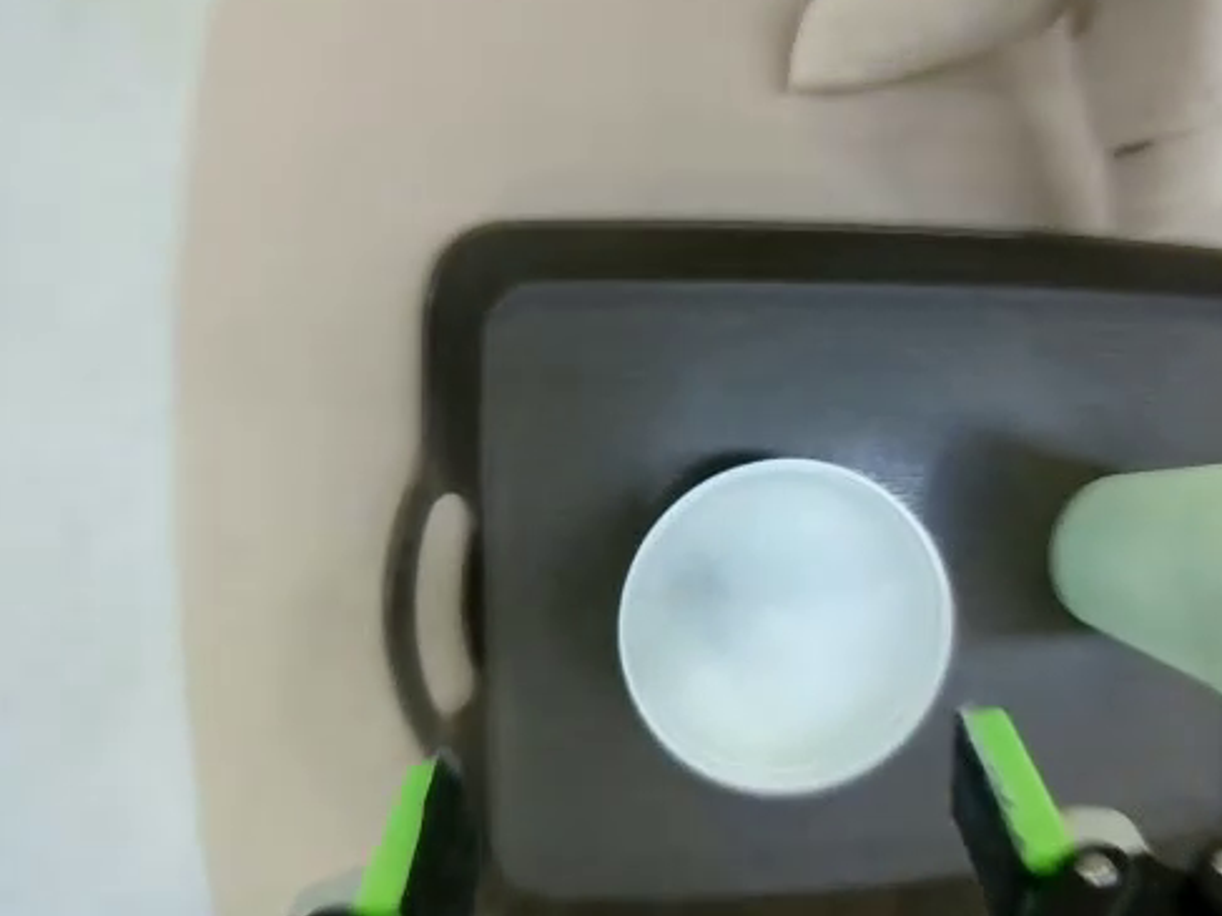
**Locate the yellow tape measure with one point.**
yellow tape measure not visible

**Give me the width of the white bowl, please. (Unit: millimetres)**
128

